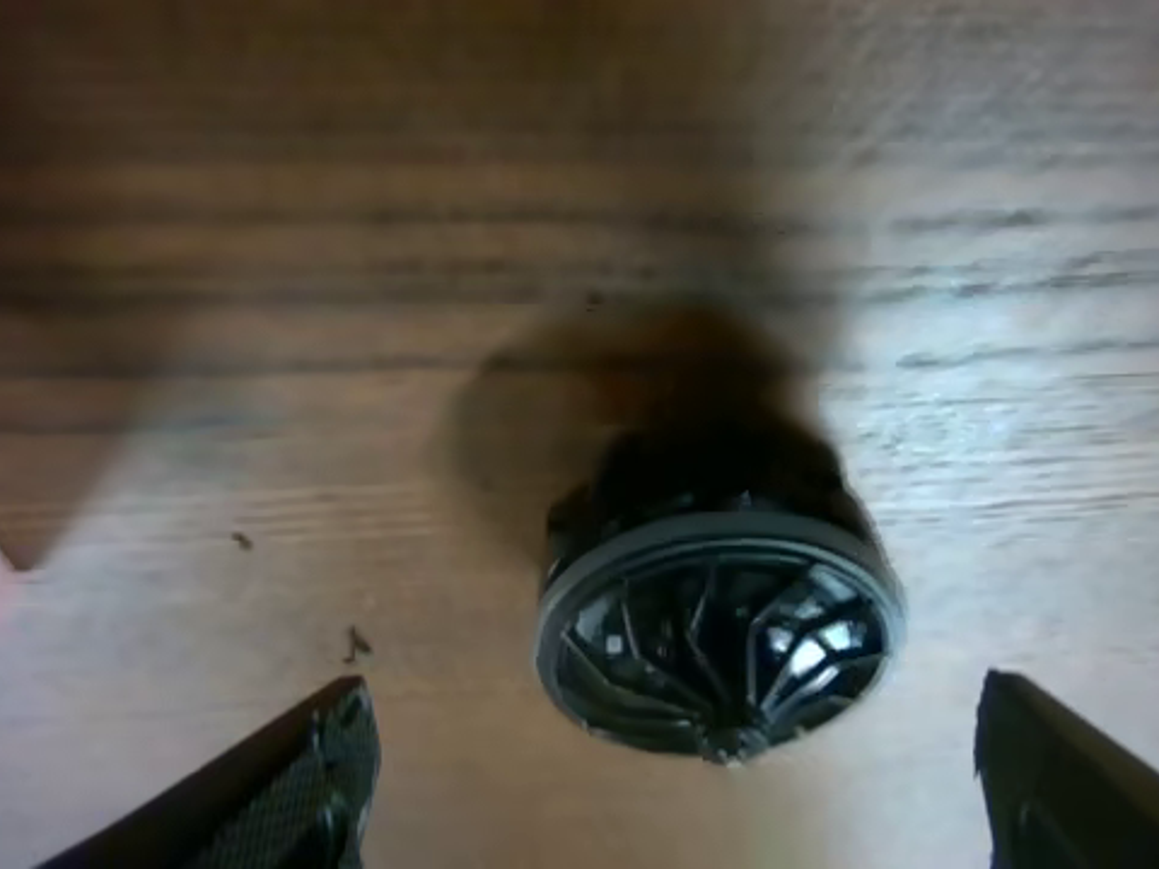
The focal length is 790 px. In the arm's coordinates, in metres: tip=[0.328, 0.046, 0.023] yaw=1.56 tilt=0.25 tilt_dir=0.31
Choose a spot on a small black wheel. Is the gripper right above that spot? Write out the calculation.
Small black wheel: at (713, 614)
Spot straight below the gripper: (650, 660)
Error right in the image ≈ 0.008 m
Error up in the image ≈ 0.007 m
Image right, in the arm's axes = (cos(yaw), sin(yaw)) = (cos(1.56), sin(1.56)) = (0.011, 1.000)
Image up, in the arm's axes = (-sin(yaw), cos(yaw)) = (-1.000, 0.011)
Move = error right × image right + error up × image up = 0.008 × (0.011, 1.000) + 0.007 × (-1.000, 0.011) = (-0.007, 0.008) m
Goal = tip + move = (0.328, 0.046) + (-0.007, 0.008) = (0.321, 0.054) m
Distance to move = √((-0.007)² + 0.008²) = 0.011 m
Lined up (within 0.02 m)? 0.011 < 0.02, so yes
